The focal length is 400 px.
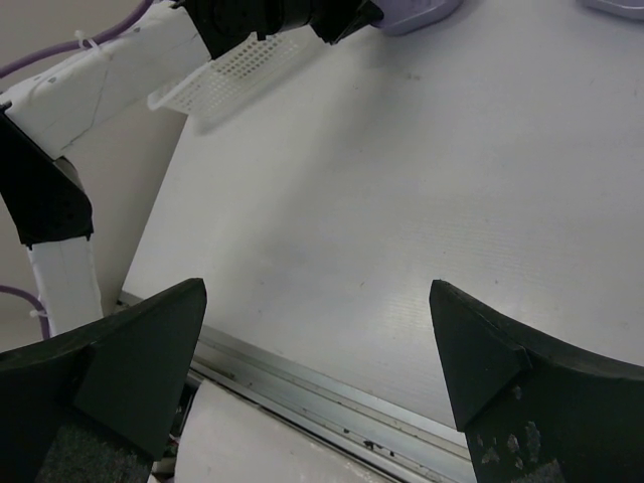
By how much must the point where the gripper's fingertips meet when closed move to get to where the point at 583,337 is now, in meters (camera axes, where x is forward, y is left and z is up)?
(0.161, -0.206, -0.059)

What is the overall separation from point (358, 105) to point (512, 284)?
12.70 inches

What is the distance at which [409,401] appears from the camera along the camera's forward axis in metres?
0.376

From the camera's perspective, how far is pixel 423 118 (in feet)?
1.554

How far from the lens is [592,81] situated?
1.211 feet

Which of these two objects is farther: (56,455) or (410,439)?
(410,439)

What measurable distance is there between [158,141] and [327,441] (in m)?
0.724

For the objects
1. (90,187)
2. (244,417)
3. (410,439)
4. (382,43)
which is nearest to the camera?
(410,439)

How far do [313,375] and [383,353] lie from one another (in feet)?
0.313

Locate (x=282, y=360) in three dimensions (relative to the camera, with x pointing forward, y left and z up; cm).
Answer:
(48.5, 6.0, -15.0)

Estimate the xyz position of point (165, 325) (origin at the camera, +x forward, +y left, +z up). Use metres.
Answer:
(0.114, 0.048, -0.025)

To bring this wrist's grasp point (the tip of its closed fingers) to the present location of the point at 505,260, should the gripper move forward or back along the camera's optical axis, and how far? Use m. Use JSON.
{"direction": "forward", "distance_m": 0.215}

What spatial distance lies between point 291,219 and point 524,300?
1.044 ft

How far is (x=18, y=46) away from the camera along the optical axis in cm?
67.2

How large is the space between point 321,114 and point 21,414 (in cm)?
57.0

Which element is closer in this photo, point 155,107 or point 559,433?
point 559,433

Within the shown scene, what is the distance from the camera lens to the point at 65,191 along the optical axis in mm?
364

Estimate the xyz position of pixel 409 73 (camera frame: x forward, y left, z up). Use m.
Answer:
(0.511, -0.101, 0.214)

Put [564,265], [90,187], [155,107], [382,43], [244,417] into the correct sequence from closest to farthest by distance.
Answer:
1. [564,265]
2. [244,417]
3. [382,43]
4. [155,107]
5. [90,187]

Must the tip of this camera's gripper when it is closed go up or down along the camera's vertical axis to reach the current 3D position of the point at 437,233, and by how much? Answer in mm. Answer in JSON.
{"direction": "up", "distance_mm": 24}

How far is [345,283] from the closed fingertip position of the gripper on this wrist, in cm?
31.6

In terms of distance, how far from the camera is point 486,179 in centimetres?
40.0

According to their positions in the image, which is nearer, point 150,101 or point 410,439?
point 410,439

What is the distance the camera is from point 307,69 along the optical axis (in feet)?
2.117

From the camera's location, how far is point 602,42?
0.376 m

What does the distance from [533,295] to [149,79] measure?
40.3 centimetres

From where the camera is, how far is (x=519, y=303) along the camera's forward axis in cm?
34.6
